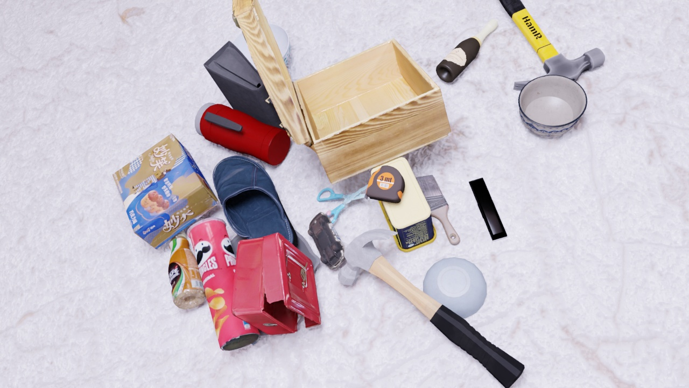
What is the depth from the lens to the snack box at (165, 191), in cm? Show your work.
Edges: (128, 218), (199, 168)
Physical size parallel to the image plane ≈ 17.6 cm
Size in the image = √((199 − 128)² + (218 − 168)²) = 87 px
Focal length ≈ 490 px
Depth = focal length × physical size / size in the image = 490 × 17.6 / 87 = 99.1 cm
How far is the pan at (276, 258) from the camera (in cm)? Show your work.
Edges: (256, 164), (272, 334)
Physical size parallel to the image plane ≈ 32.8 cm
Size in the image = √((272 − 256)² + (334 − 164)²) = 171 px
Depth = focal length × physical size / size in the image = 490 × 32.8 / 171 = 94.0 cm
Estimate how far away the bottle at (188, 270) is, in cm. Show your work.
Edges: (175, 237), (193, 308)
Physical size parallel to the image plane ≈ 14.0 cm
Size in the image = √((193 − 175)² + (308 − 237)²) = 73 px
Depth = focal length × physical size / size in the image = 490 × 14.0 / 73 = 94.0 cm
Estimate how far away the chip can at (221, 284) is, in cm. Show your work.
Edges: (204, 219), (241, 348)
Physical size parallel to the image plane ≈ 23.5 cm
Size in the image = √((241 − 204)² + (348 − 219)²) = 134 px
Depth = focal length × physical size / size in the image = 490 × 23.5 / 134 = 85.9 cm
